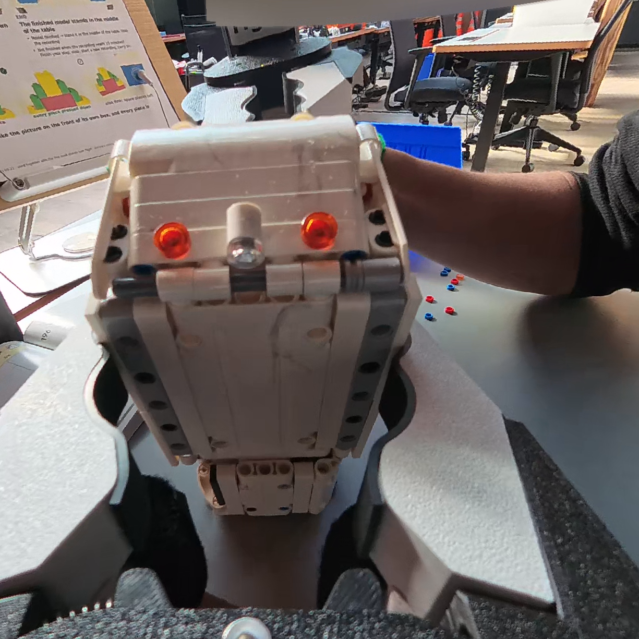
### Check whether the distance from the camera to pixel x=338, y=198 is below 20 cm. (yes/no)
yes

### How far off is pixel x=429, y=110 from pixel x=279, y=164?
approx 3592 mm

